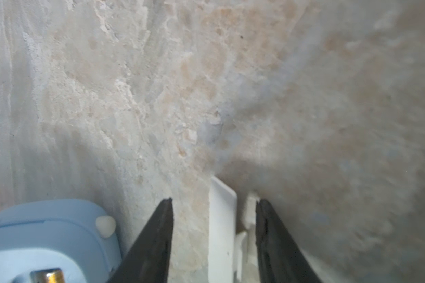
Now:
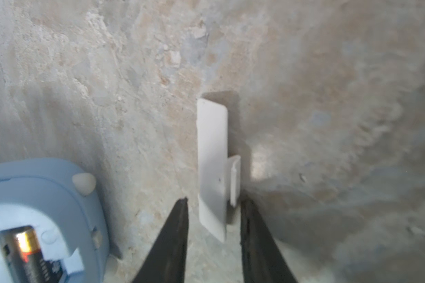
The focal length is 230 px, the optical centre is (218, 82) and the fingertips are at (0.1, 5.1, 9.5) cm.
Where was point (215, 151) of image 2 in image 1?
[224, 227]
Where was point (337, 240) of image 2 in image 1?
out of view
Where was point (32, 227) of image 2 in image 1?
[60, 269]
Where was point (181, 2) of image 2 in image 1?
[200, 92]
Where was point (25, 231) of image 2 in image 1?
[54, 272]
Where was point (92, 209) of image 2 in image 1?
[111, 250]
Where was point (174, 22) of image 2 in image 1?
[192, 106]
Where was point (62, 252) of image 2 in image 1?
out of view
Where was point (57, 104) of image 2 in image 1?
[84, 148]
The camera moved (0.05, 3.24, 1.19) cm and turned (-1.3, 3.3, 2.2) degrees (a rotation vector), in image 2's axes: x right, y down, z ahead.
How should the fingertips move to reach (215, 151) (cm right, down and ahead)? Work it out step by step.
Match in image 1: (224, 227)
Lens distortion: small, but non-square pixels can throw off triangulation
Estimated depth ≈ 9.5 cm
Right of the camera = (x - centre x) · depth / focal length = (215 - 218) · 9.5 / 230 = -0.1 cm
Down from the camera = (y - centre y) · depth / focal length = (151 - 82) · 9.5 / 230 = 2.9 cm
Offset = (right, down, depth) - fingertips = (-0.1, 2.9, 9.5) - (0.1, 5.1, 9.5) = (-0.2, -2.2, 0.0) cm
Is that point where the fingertips would close? no
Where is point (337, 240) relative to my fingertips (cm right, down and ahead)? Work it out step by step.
Match in image 1: out of view, so can't triangulate
Estimated depth ≈ 8.1 cm
Right of the camera ≈ 4.2 cm
Down from the camera ≈ 5.2 cm
Offset = (right, down, depth) - fingertips = (4.2, 5.2, 8.1) - (0.1, 5.1, 9.5) = (4.1, 0.1, -1.4) cm
Is that point where the fingertips would close? maybe
